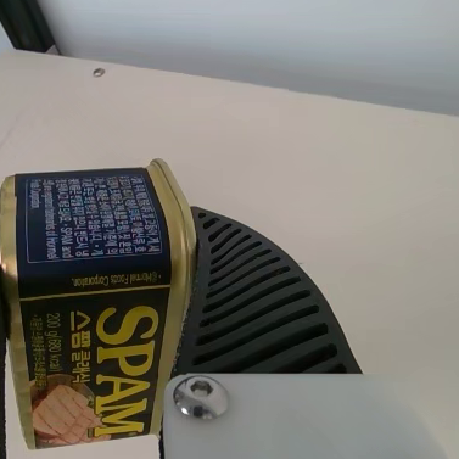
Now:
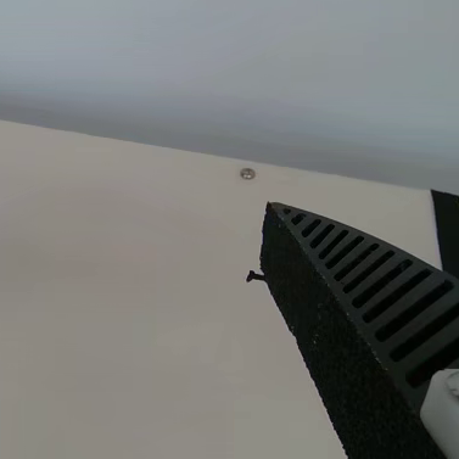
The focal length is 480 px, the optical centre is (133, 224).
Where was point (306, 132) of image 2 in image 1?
out of view
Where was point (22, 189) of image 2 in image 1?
[268, 158]
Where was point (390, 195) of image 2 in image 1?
out of view
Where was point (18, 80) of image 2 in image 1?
[260, 37]
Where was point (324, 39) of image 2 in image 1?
out of view
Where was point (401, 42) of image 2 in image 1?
out of view
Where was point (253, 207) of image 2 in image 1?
out of view
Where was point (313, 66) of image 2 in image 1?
out of view
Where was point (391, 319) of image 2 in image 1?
on the gripper
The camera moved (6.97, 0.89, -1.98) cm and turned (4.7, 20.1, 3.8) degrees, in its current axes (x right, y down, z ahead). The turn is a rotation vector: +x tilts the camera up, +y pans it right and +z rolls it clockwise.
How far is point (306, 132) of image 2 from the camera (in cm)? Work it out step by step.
In image 1: out of view, so can't triangulate
Depth by eye ≈ 48.9 cm
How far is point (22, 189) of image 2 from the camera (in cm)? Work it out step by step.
In image 1: (268, 158)
Lens distortion: small
Corrected for the turn = (268, 158) rotated by (-4.7, -20.1, -3.8) degrees = (93, 197)
Parallax in x = 93 − 22 = 71 px
Pixels from centre = 93 − 133 = -40 px
Depth = (focal length × move right − pixels from centre × move ahead) ÷ parallax = (480 × 6.97 − (-40) × (-1.98)) ÷ 71 = (3345.6 − 79.2) ÷ 71 = 3266.4 ÷ 71 = 46.0 cm
